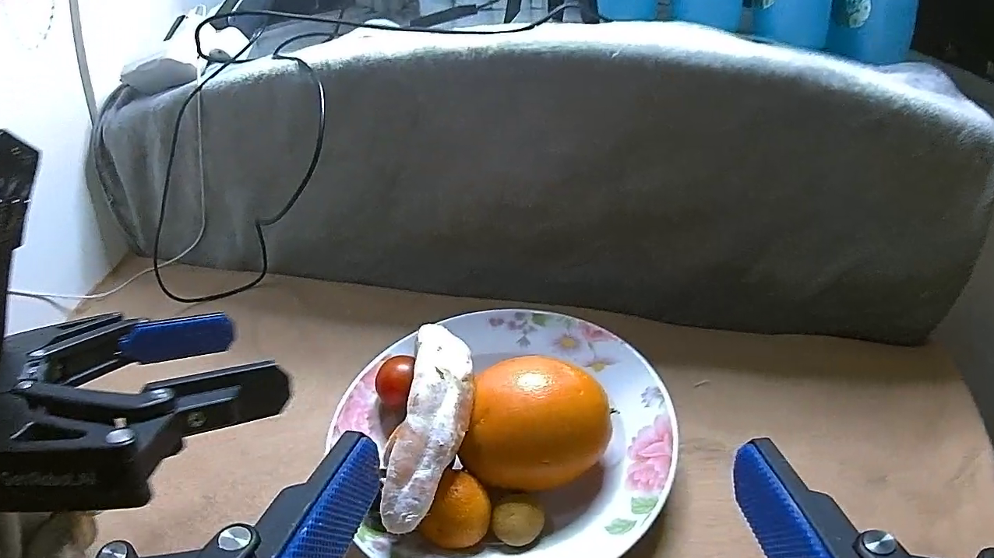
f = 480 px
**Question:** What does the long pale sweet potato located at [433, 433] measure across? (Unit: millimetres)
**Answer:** I'd put it at 26mm.

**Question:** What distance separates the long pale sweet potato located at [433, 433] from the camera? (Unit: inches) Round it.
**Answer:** Roughly 7in from the viewpoint.

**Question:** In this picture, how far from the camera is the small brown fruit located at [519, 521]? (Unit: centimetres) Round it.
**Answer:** Maybe 19cm.

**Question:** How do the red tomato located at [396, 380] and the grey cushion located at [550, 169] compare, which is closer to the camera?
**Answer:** I'd say the red tomato.

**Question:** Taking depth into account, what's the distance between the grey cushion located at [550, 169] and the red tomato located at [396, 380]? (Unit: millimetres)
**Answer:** roughly 151mm

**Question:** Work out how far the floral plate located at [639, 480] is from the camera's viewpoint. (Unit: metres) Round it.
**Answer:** Depth: 0.21m.

